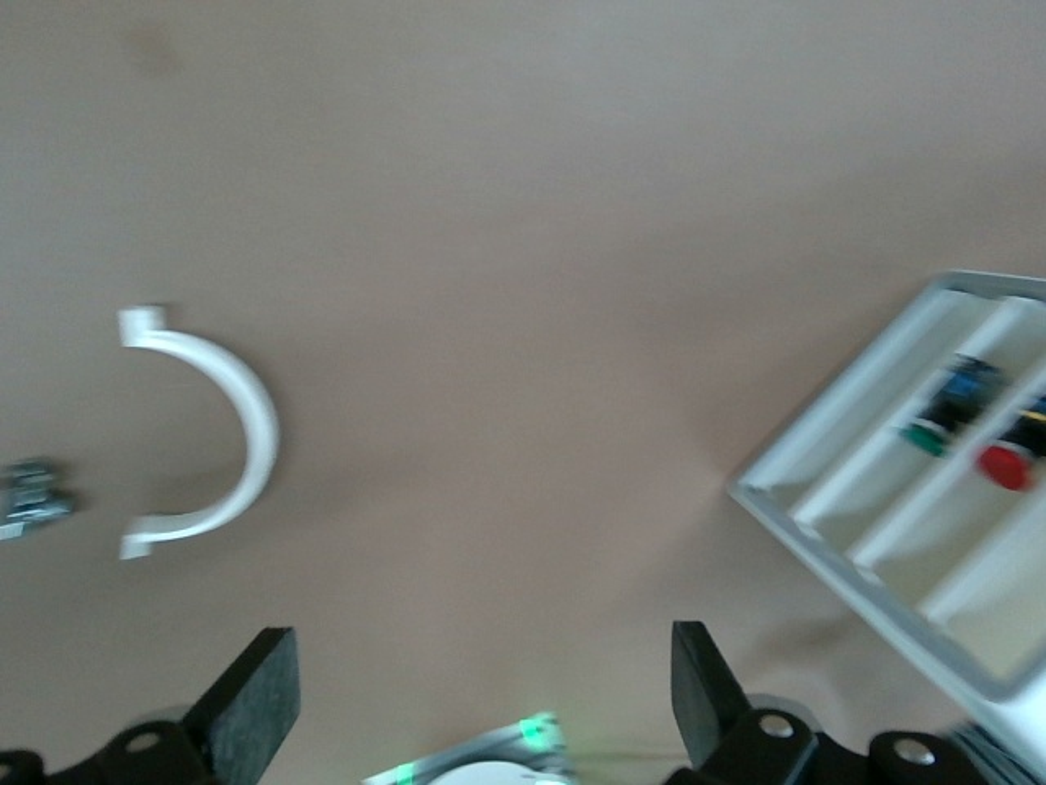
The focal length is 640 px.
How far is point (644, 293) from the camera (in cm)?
52.0
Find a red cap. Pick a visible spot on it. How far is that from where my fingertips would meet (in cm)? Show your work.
Where the fingertips would meet: pixel (488, 639), depth ≈ 16.4 cm
Red cap: pixel (1002, 470), depth ≈ 43.2 cm
Ahead = object depth - fingertip depth = 43.2 - 16.4 = 26.8 cm
Right of the fingertips ≈ 33.7 cm
Down from the fingertips ≈ -1.4 cm
Total distance = sqrt(ahead^2 + right^2 + down^2) = sqrt(26.8^2 + 33.7^2 + (-1.4)^2) = 43.1 cm
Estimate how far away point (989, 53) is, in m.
0.514
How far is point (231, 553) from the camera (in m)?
0.518
